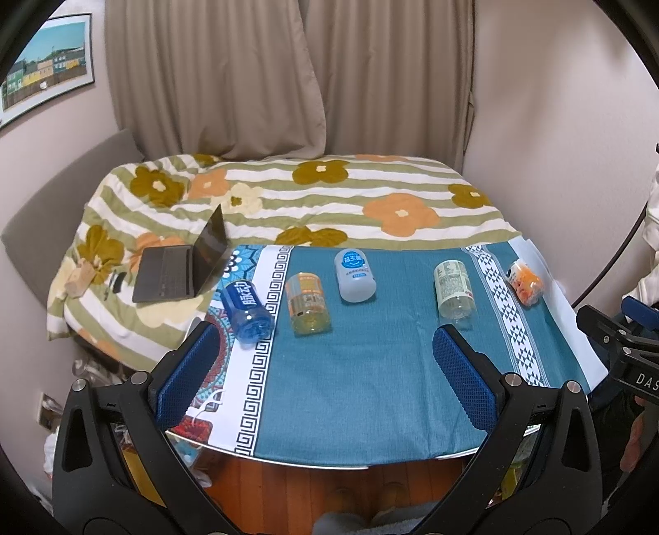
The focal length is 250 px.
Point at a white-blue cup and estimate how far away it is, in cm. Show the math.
Location: (355, 275)
Edge pixels: (350, 249), (360, 302)
Apparent span = √((360 - 350)² + (302 - 249)²) = 54 px
True span ≈ 9.0 cm
Distance from the camera = focal length × true span / apparent span = 250 × 9.0 / 54 = 41.7 cm
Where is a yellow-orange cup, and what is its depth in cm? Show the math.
Location: (308, 302)
Edge pixels: (300, 272), (313, 333)
Apparent span = √((313 - 300)² + (333 - 272)²) = 62 px
True span ≈ 9.7 cm
Distance from the camera = focal length × true span / apparent span = 250 × 9.7 / 62 = 39.1 cm
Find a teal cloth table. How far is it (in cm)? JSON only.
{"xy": [350, 390], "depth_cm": 31.0}
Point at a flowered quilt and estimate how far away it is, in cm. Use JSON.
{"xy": [312, 197], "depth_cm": 102.0}
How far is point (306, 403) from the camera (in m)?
0.296
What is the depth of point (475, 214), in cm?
90.5
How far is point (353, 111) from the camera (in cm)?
129.8
